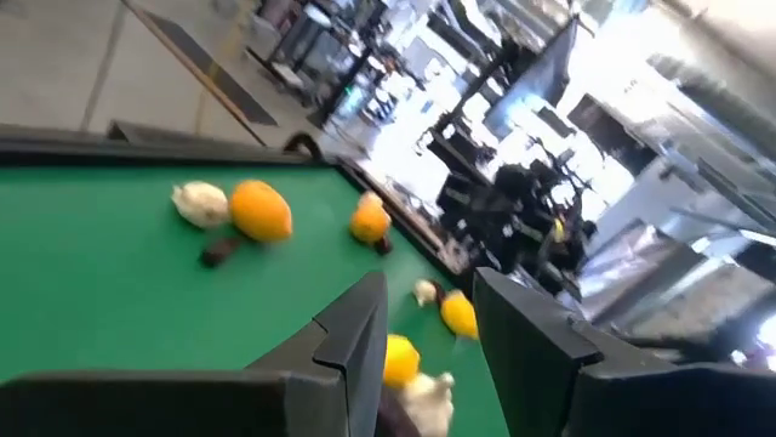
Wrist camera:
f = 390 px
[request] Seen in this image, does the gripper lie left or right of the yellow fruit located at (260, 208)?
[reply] Right.
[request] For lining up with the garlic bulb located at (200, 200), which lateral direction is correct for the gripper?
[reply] Left.
